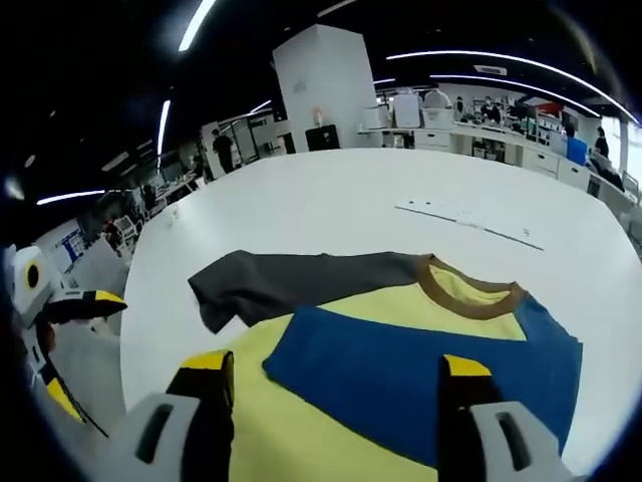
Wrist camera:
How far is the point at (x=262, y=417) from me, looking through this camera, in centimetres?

The point at (x=262, y=417) sits about 13.7 centimetres away.

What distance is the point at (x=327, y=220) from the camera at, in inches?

I'd say 15.7 inches.

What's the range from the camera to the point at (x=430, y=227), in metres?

About 0.317 metres from the camera.

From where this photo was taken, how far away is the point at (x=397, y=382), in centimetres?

14.3 centimetres.

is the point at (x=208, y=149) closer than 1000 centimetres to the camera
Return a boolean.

true

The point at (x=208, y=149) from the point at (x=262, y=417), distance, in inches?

Just about 245.2 inches.

